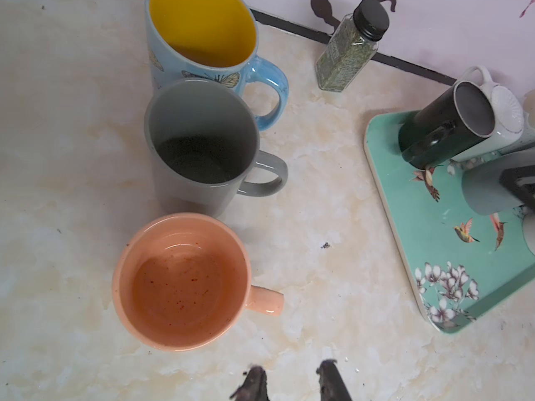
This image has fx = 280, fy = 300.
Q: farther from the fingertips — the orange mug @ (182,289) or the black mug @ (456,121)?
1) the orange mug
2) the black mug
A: 2
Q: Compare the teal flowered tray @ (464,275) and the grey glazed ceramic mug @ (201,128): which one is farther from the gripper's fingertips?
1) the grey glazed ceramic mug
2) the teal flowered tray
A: 2
